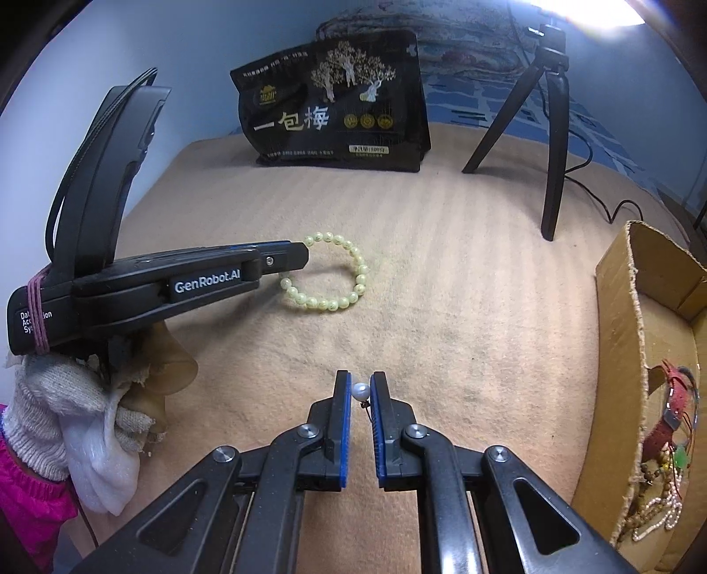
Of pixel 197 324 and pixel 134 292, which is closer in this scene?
pixel 134 292

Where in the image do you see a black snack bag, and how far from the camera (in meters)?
[336,119], 0.256 meters

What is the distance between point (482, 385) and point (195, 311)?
0.751ft

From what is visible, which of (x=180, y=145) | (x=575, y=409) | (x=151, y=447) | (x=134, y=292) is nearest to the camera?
(x=134, y=292)

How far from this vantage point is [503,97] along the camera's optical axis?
0.477m

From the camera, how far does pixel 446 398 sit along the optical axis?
144mm

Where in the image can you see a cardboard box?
(619, 336)

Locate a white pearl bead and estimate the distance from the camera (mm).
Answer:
(360, 391), 117 mm

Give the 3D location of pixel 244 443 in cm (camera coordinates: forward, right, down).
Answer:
(14.5, -7.0, 8.6)

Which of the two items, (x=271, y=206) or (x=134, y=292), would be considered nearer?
(x=134, y=292)

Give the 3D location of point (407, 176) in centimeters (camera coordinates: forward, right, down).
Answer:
(26.5, 5.6, -14.1)

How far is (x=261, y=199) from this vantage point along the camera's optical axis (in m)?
0.283

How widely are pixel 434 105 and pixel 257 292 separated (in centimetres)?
53.0

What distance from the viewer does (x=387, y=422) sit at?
81mm

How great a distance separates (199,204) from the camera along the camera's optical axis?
31.0 cm

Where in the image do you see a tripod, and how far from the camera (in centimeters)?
[553,133], 15.1 centimeters

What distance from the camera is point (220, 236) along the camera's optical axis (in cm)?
25.9

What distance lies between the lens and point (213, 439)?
0.148 m

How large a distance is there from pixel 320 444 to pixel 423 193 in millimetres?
244

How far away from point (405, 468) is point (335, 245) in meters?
0.187

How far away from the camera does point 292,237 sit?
23.6 centimetres

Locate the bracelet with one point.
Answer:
(336, 276)
